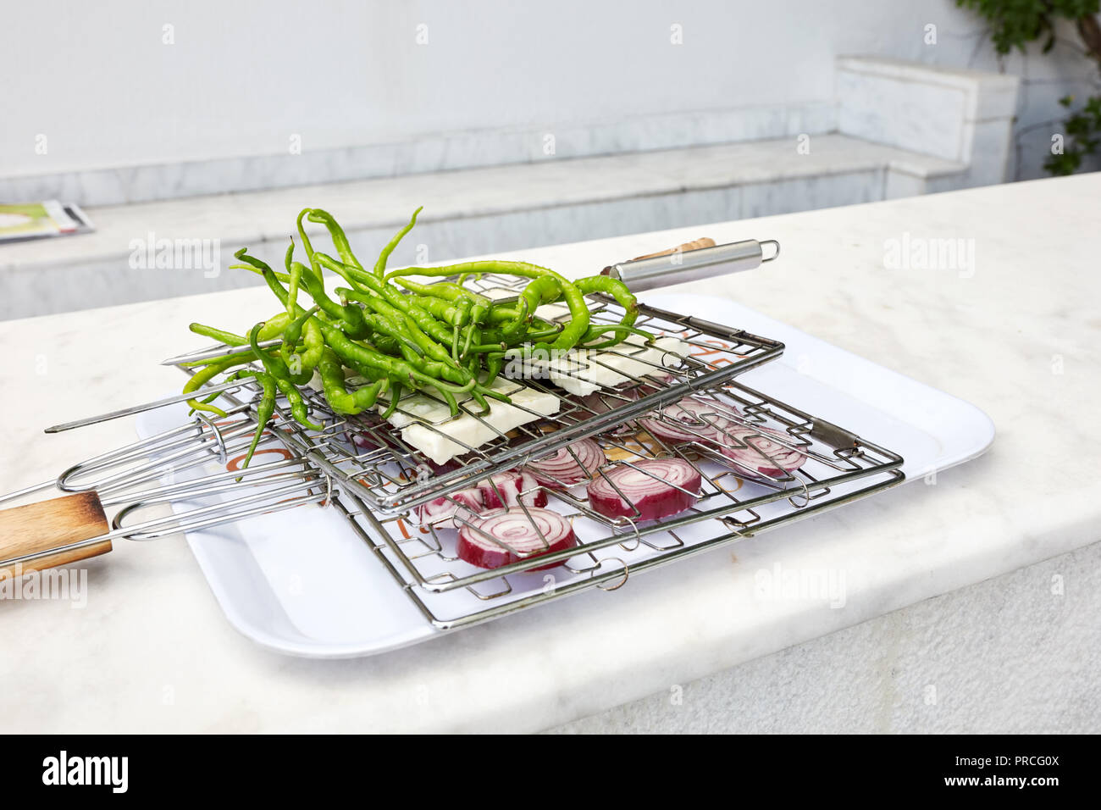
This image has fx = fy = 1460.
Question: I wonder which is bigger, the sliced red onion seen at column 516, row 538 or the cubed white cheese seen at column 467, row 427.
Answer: cubed white cheese

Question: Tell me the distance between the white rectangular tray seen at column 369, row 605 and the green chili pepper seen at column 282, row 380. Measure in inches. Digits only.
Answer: 6.5

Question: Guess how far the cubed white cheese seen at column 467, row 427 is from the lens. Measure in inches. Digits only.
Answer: 31.8

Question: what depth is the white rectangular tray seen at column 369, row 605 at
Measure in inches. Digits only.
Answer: 29.9

